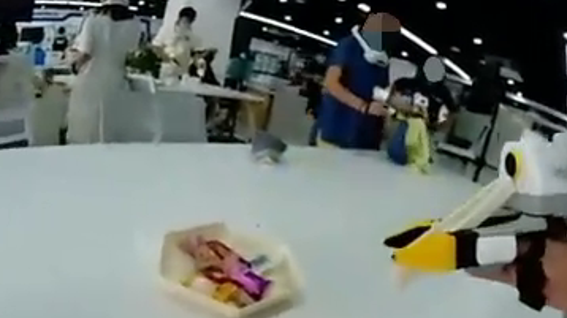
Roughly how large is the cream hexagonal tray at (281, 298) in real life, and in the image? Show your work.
Real size ≈ 21.2 cm
Opposite edges: (162, 252), (300, 295)
Apparent size = √((300 − 162)² + (295 − 252)²) = 145 px
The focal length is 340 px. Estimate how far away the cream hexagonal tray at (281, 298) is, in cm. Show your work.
Distance = focal length × real size / apparent size = 340 × 21.2 / 145 = 49.7 cm
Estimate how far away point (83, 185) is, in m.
0.67
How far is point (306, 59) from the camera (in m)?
5.62
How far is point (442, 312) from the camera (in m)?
0.52
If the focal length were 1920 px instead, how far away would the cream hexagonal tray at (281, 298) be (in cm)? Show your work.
Distance = focal length × real size / apparent size = 1920 × 21.2 / 145 = 280.7 cm
